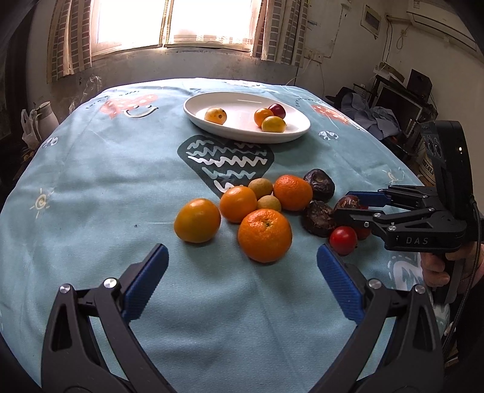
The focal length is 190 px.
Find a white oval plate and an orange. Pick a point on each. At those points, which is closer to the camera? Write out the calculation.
White oval plate: at (241, 107), depth ≈ 41.1 cm
Orange: at (264, 236), depth ≈ 13.8 cm
Compare the depths: 13.8 < 41.1
Closer: orange
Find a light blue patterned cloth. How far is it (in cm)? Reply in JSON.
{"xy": [226, 322], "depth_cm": 11.3}
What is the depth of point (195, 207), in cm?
14.9
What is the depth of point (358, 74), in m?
1.130
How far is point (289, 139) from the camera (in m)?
0.288
